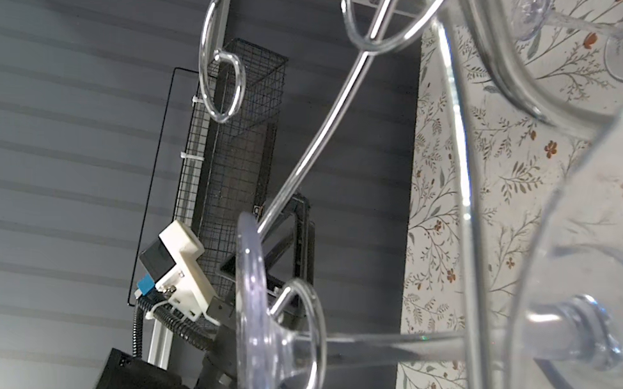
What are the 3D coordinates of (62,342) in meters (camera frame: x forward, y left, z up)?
(0.618, 0.376, -0.208)

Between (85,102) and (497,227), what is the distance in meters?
0.624

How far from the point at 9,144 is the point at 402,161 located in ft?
2.179

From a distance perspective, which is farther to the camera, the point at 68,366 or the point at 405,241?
the point at 405,241

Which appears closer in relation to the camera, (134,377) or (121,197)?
(134,377)

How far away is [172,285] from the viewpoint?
34.5 cm

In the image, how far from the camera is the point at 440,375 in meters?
0.609

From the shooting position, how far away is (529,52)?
53.0cm

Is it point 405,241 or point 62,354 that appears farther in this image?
point 405,241

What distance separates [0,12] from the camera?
0.632 metres

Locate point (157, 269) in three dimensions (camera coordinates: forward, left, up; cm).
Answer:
(34.6, 12.9, -5.8)

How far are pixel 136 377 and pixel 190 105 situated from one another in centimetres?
49.1

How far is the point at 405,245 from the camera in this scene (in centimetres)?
80.2

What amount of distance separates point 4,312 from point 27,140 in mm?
245

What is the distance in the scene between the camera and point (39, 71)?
64.2cm

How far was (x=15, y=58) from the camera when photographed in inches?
24.90

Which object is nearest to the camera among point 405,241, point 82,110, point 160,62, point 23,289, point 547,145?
point 547,145

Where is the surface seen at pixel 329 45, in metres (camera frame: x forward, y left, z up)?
(0.800, -0.029, 0.264)

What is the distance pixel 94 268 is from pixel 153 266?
1.186 ft

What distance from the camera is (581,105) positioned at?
17.86 inches

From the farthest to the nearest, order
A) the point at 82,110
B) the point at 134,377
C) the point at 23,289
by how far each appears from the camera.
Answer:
1. the point at 82,110
2. the point at 23,289
3. the point at 134,377

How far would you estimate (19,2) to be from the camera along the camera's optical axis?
64.2 cm

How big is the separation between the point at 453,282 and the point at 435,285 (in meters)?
0.042
